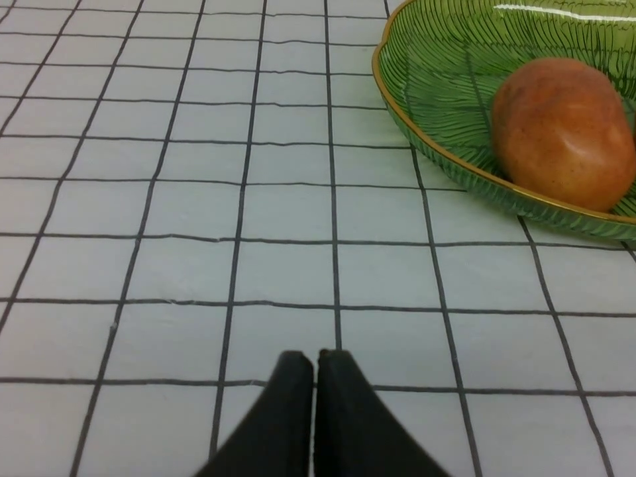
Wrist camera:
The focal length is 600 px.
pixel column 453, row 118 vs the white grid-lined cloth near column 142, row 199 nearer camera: The white grid-lined cloth near column 142, row 199
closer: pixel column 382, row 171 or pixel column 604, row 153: Pixel column 604, row 153
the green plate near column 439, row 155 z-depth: 29 centimeters
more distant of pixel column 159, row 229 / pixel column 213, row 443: Pixel column 159, row 229
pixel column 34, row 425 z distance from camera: 22 centimeters
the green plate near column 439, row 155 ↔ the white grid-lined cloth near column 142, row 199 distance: 15 centimeters
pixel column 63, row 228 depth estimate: 29 centimeters
